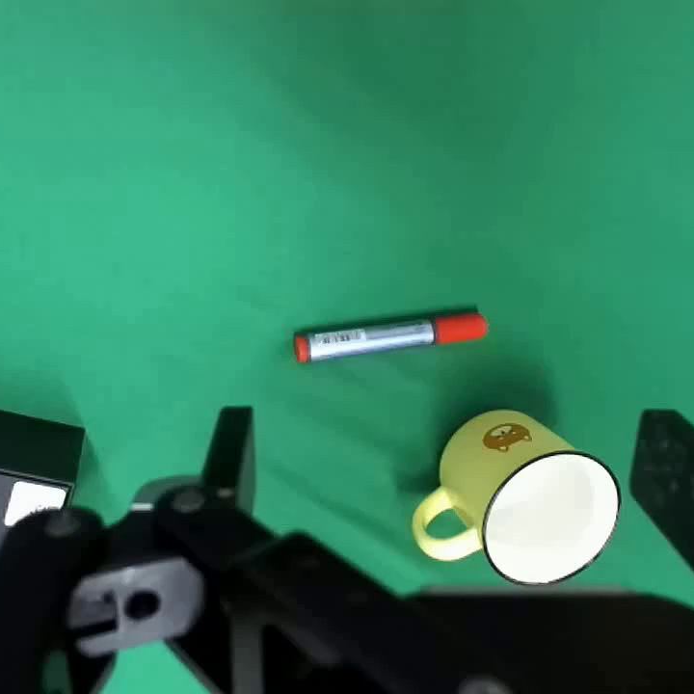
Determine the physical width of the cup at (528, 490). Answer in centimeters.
About 11.5 cm
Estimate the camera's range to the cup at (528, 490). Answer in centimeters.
About 44.0 cm
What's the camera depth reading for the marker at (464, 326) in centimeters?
About 46.4 cm
